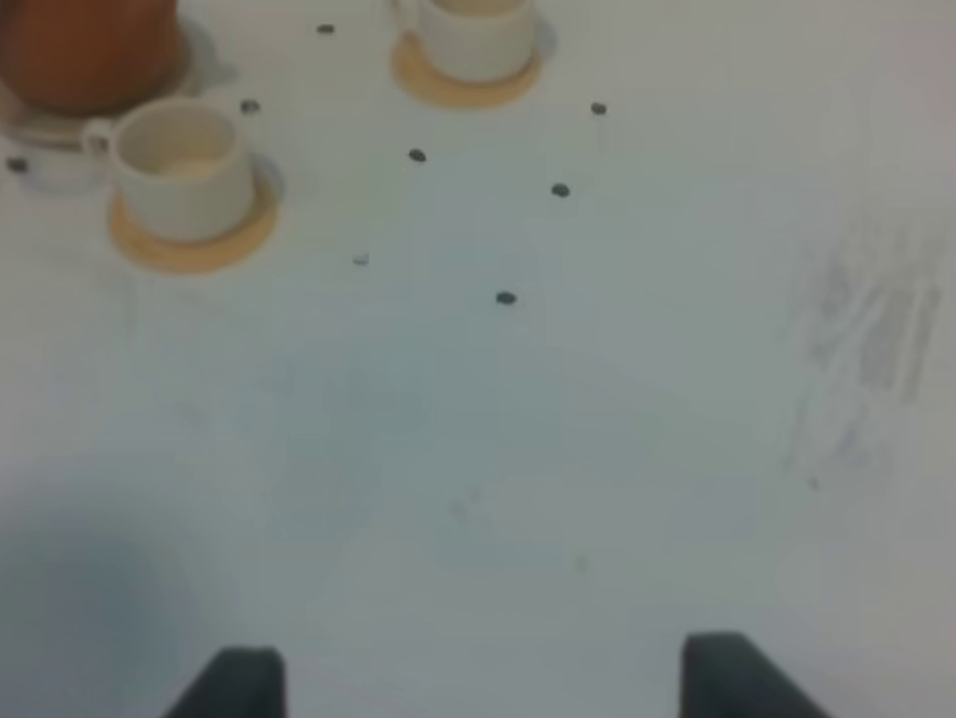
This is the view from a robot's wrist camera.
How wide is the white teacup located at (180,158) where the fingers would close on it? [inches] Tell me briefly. Best guess: 2.1 inches.
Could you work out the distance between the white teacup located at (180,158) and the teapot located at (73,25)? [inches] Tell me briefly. 2.7 inches or so.
